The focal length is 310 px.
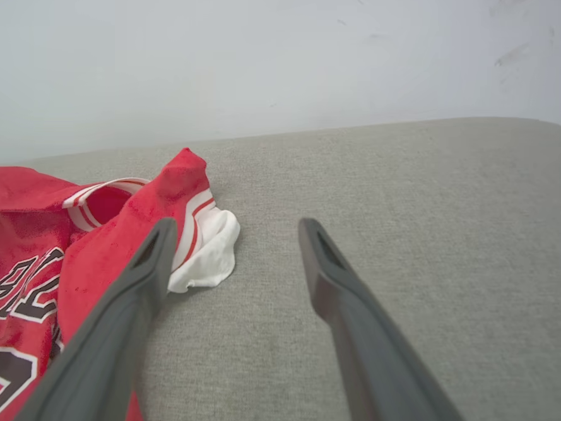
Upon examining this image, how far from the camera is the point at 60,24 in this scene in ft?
1.426

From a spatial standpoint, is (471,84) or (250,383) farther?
(471,84)

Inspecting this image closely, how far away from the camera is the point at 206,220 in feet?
0.765

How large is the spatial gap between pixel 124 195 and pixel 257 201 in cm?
11.6

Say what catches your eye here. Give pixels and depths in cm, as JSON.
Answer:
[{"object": "garment", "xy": [22, 251], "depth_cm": 22.1}]

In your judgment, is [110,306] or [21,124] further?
[21,124]

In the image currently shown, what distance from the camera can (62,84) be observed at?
1.614ft

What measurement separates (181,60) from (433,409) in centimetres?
54.3

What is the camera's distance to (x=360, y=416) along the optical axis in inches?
2.60

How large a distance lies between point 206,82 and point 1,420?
1.635ft

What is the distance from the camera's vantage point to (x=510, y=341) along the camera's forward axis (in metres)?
0.181

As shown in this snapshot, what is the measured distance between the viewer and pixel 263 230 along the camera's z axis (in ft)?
0.820

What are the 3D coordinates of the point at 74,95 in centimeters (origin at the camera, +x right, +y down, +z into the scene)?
(-37.4, -21.1, 50.5)

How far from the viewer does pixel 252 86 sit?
1.690 ft

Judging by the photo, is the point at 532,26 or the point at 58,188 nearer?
the point at 58,188

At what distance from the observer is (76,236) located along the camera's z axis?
0.234 m

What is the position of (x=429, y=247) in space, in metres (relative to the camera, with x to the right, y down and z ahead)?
(0.104, 0.026, 0.232)

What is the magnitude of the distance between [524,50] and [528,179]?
1.110 feet
